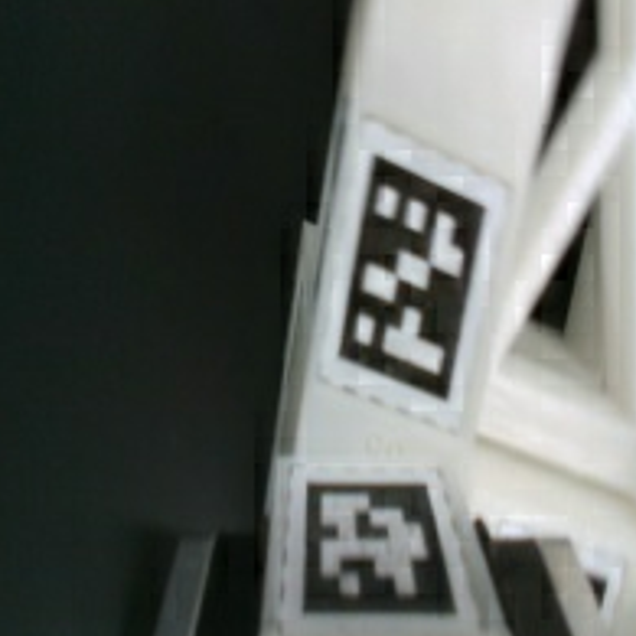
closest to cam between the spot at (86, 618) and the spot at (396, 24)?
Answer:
The spot at (396, 24)
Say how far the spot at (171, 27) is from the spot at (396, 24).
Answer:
0.116m
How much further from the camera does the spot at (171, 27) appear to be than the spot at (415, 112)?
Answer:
0.092m
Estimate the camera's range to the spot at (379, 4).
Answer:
0.078m
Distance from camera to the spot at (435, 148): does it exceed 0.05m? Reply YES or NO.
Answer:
YES
